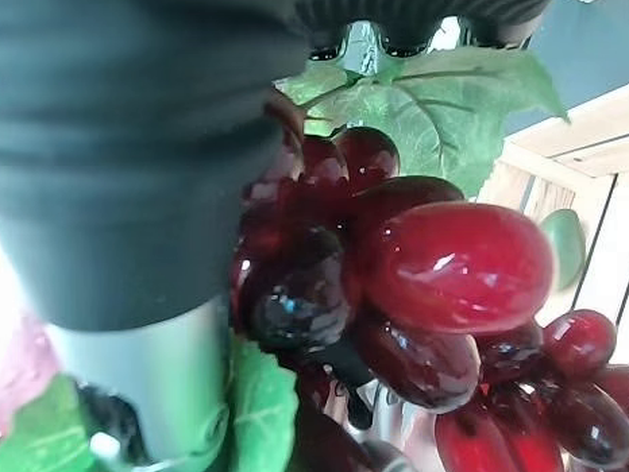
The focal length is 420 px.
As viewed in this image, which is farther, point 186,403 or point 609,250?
point 609,250

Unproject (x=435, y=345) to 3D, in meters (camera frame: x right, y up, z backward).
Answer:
(0.027, -0.025, -0.093)

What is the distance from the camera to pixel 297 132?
102 mm

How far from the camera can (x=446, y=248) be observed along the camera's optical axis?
0.283 ft

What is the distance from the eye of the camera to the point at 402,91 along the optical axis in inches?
5.35

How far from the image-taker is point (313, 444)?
11.3 centimetres

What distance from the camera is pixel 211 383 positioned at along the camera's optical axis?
7.1 cm

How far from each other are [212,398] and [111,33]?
55mm

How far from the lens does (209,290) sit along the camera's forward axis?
2.56 inches

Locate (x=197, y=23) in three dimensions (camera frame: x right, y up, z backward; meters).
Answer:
(-0.012, 0.022, -0.046)

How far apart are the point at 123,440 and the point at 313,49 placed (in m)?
0.107

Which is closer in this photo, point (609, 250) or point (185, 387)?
point (185, 387)

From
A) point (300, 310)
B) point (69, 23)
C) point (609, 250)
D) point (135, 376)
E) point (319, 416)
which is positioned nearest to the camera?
point (69, 23)

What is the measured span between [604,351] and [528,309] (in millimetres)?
49

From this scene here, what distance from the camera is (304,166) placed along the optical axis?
10.8cm

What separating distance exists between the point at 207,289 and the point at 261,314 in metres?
0.030

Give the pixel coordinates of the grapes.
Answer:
(452, 263)

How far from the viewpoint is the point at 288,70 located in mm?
62
